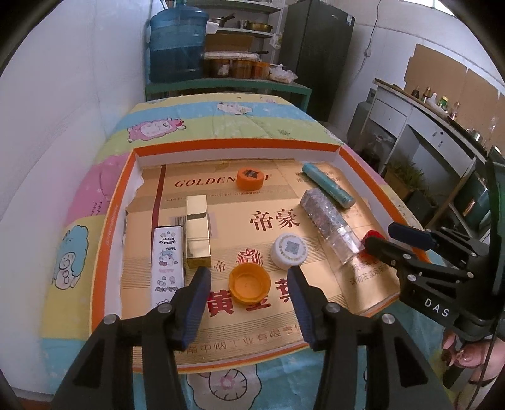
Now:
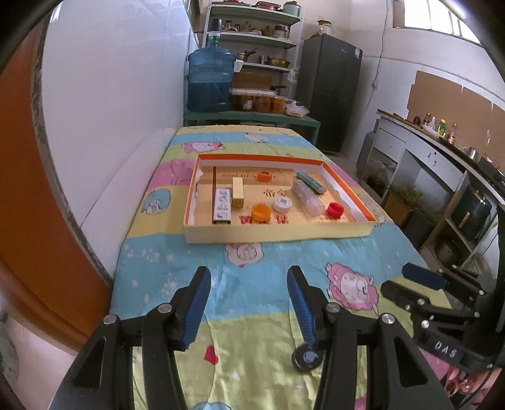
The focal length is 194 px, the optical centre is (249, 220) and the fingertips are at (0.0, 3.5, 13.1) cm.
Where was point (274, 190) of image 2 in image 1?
[269, 212]
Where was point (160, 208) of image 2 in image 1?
[73, 274]
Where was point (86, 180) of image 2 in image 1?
out of view
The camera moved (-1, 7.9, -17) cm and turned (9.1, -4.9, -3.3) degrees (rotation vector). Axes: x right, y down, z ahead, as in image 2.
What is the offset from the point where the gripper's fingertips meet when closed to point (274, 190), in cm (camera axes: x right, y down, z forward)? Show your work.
In image 1: (269, 212)
Lens distortion: small
Without the rotation = (269, 212) rotated by (-9.1, 4.9, 3.3) degrees = (286, 245)
Parallax in y = 245 - 190 = 55 px
Pixels from centre = 245 - 220 = 25 px
Depth = (focal length * move down - pixels from centre * move ahead) / parallax = (194 * 7.9 - 25 * (-17)) / 55 = (1532.6 - (-425)) / 55 = 1957.6 / 55 = 35.6 cm
Right of the camera = (x - centre x) * depth / focal length = (274 - 249) * 35.6 / 194 = 4.6 cm
Down from the camera = (y - centre y) * depth / focal length = (190 - 220) * 35.6 / 194 = -5.5 cm
Offset = (right, down, depth) - fingertips = (4.6, -5.5, 35.6) - (0.0, 3.5, 13.1) = (4.6, -9.0, 22.5) cm
Is that point where the fingertips would close? no
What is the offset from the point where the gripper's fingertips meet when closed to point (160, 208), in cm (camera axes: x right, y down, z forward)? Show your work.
In image 1: (73, 274)
Lens distortion: too large to triangulate
Depth by eye: about 29.2 cm
Right of the camera: about -14.5 cm
Down from the camera: about -1.9 cm
Offset = (right, down, depth) - fingertips = (-14.5, -1.9, 29.2) - (0.0, 3.5, 13.1) = (-14.5, -5.4, 16.1) cm
Is that point where the fingertips would close? no
